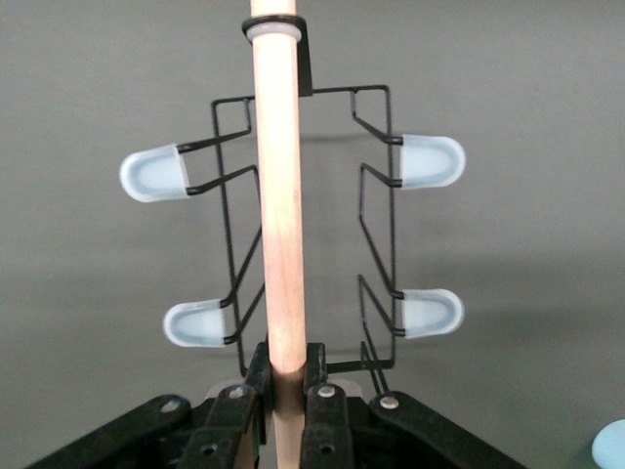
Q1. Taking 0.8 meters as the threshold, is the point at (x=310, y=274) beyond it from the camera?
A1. No.

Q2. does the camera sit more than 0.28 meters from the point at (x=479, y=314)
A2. Yes.

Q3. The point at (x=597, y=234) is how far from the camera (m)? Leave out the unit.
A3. 0.412

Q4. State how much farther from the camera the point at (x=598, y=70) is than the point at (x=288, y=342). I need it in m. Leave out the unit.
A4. 0.245

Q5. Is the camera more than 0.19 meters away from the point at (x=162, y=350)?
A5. Yes.

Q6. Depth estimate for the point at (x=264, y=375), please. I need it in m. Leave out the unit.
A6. 0.135

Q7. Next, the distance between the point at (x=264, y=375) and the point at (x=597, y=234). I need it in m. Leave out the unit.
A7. 0.433

